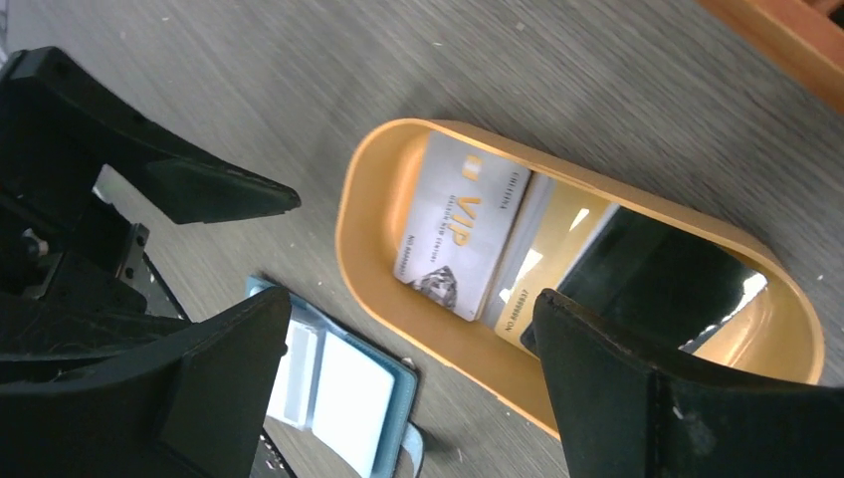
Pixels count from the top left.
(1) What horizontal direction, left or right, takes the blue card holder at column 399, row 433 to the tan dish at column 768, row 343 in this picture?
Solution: right
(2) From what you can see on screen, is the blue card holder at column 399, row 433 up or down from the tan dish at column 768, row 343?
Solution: down
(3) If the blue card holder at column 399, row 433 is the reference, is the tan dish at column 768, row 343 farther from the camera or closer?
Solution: closer
